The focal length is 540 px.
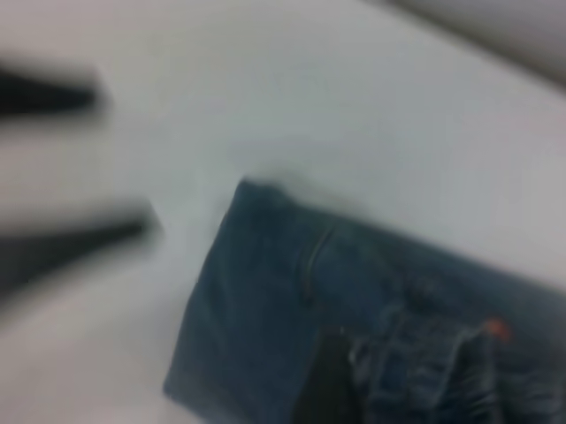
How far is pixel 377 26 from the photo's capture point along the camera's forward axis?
486mm

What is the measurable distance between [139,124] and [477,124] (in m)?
0.314

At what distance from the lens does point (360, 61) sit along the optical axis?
47.9 cm

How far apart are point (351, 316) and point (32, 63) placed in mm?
470

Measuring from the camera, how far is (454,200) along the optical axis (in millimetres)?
405

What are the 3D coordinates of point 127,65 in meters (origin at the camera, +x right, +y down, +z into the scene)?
(-0.157, -0.158, 0.566)

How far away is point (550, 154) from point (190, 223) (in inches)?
11.45

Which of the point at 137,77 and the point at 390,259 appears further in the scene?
the point at 137,77

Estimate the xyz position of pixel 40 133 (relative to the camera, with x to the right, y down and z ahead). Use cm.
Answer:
(-25.0, -8.7, 57.0)

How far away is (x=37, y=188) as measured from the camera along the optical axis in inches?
21.25

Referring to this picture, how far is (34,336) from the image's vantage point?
0.484 m

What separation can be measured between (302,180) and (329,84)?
3.74 inches

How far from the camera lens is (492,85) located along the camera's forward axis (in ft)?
1.421

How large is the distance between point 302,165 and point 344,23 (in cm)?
14.6

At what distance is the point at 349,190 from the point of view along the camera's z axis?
1.433 feet

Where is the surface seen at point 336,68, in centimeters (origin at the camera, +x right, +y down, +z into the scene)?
(5.2, -13.3, 48.4)

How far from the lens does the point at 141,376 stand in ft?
1.437

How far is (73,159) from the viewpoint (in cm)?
54.3

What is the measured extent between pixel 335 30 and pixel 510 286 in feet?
0.902
